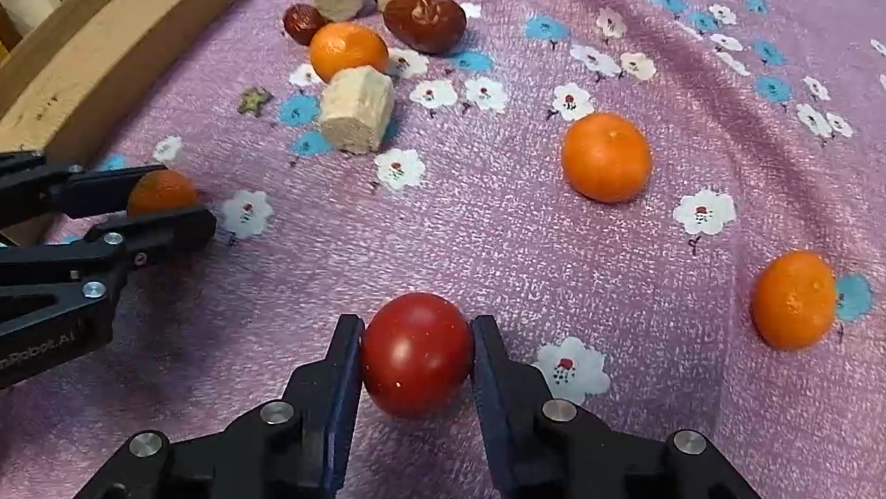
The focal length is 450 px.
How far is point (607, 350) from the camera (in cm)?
12.6
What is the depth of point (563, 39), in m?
0.20
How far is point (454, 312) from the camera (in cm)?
11.3
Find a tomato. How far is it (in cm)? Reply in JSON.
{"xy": [415, 346], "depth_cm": 10.3}
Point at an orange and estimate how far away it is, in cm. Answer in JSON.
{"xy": [604, 148], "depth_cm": 14.2}
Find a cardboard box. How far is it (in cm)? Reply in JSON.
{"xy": [83, 69], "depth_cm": 27.0}
